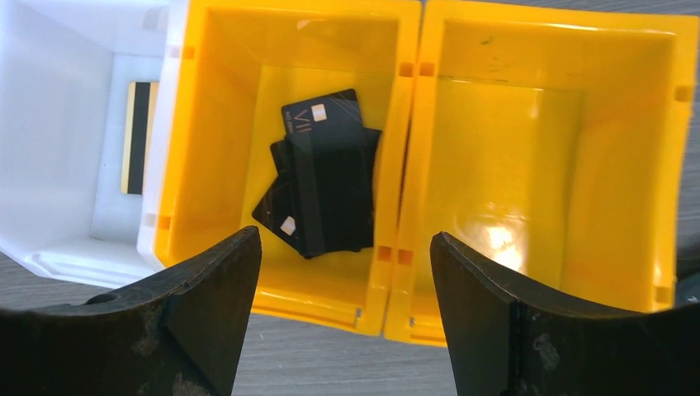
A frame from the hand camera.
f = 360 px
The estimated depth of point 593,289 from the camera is 19.8 cm.
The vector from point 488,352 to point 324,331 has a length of 17.9 cm.
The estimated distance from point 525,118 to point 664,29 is 8.4 cm.
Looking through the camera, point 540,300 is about 7.6 cm away.
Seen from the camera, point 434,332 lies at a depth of 19.3 cm.
